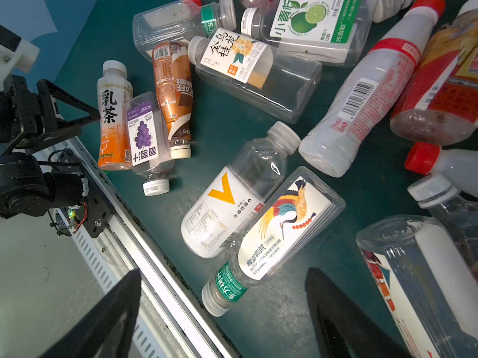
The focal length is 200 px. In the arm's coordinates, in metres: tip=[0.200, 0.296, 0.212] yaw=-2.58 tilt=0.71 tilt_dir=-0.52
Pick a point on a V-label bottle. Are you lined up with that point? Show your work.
V-label bottle: at (226, 204)
Spot straight below the gripper: (264, 232)
Error right in the image ≈ -0.043 m
Error up in the image ≈ 0.028 m
Image right, in the arm's axes = (cos(yaw), sin(yaw)) = (cos(-2.58), sin(-2.58)) = (-0.846, -0.533)
Image up, in the arm's axes = (-sin(yaw), cos(yaw)) = (0.533, -0.846)
Move = error right × image right + error up × image up = -0.043 × (-0.846, -0.533) + 0.028 × (0.533, -0.846) = (0.051, -0.001) m
New position = tip + move = (0.200, 0.296) + (0.051, -0.001) = (0.251, 0.295) m
Distance to move = √(0.051² + (-0.001)²) = 0.051 m
Lined up (within 0.02 m)? 0.051 ≥ 0.02, so no
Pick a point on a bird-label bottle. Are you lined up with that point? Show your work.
Bird-label bottle: at (282, 223)
Spot straight below the gripper: (264, 232)
Error right in the image ≈ 0.019 m
Error up in the image ≈ 0.010 m
Image right, in the arm's axes = (cos(yaw), sin(yaw)) = (cos(-2.58), sin(-2.58)) = (-0.846, -0.533)
Image up, in the arm's axes = (-sin(yaw), cos(yaw)) = (0.533, -0.846)
Move = error right × image right + error up × image up = 0.019 × (-0.846, -0.533) + 0.010 × (0.533, -0.846) = (-0.011, -0.019) m
New position = tip + move = (0.200, 0.296) + (-0.011, -0.019) = (0.189, 0.277) m
Distance to move = √((-0.011)² + (-0.019)²) = 0.022 m
Lined up (within 0.02 m)? 0.022 ≥ 0.02, so no
